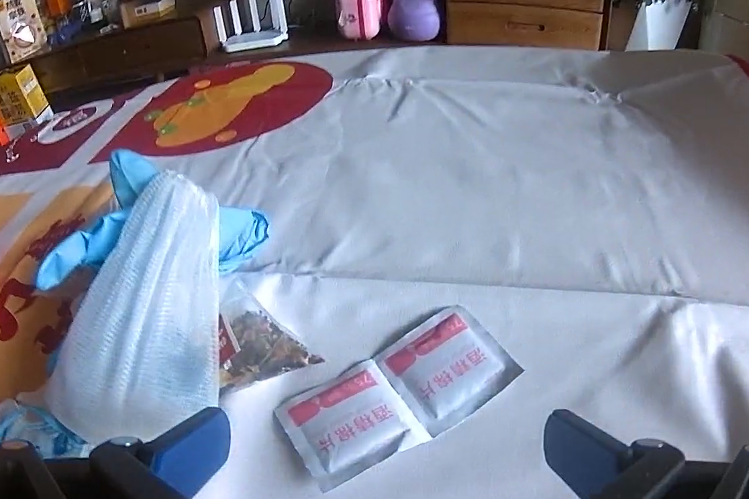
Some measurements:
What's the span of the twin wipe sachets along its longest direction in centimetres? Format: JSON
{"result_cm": 10.0}
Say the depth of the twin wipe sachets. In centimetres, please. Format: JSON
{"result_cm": 21.5}
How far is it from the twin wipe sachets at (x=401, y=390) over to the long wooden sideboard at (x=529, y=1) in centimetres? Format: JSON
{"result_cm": 154.0}
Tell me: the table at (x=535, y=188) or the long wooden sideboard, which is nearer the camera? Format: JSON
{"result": "table"}
